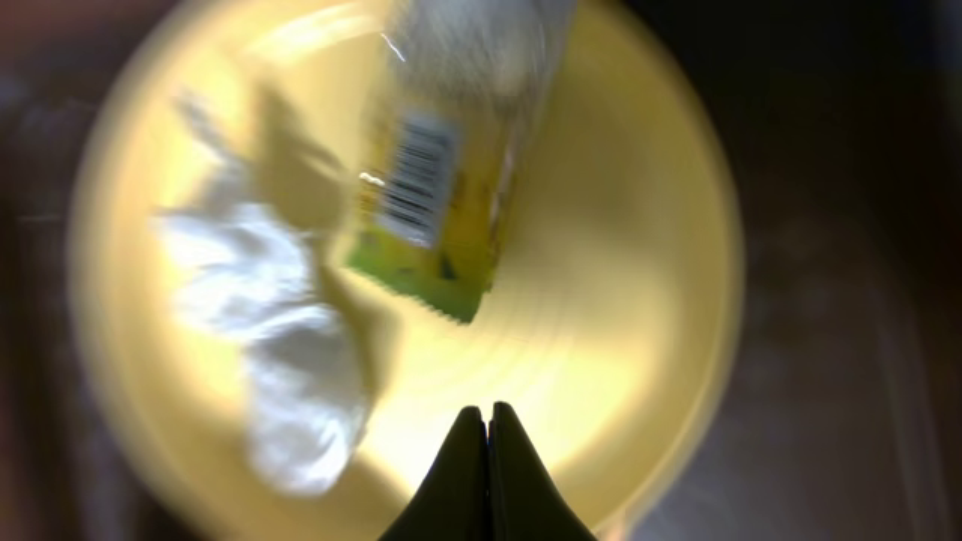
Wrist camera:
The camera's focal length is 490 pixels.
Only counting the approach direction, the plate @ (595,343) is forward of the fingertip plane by 5.5 cm.
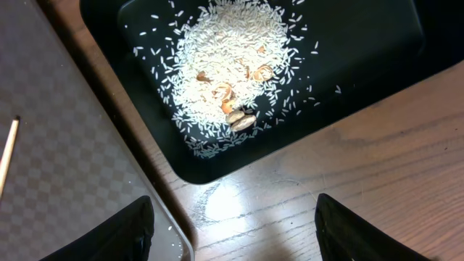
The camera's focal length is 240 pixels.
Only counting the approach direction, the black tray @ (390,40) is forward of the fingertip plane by 16.2 cm.
